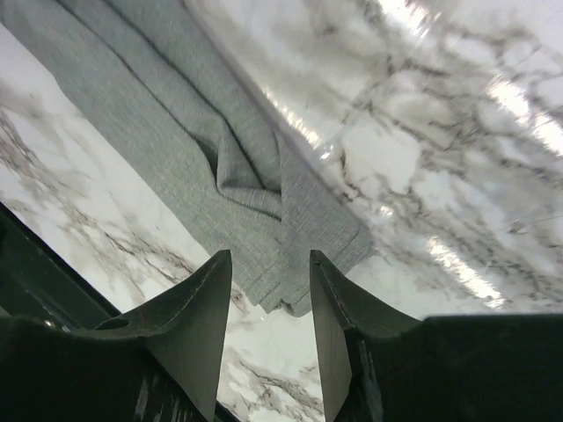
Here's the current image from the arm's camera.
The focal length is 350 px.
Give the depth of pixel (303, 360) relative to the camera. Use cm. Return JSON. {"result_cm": 25.2}
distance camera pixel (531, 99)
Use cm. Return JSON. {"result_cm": 14.7}
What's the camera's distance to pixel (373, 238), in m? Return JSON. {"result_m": 0.197}
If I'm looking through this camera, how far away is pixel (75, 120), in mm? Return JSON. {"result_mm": 245}
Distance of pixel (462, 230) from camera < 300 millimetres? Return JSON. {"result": true}
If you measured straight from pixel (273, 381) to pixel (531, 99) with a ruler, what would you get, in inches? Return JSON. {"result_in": 9.8}
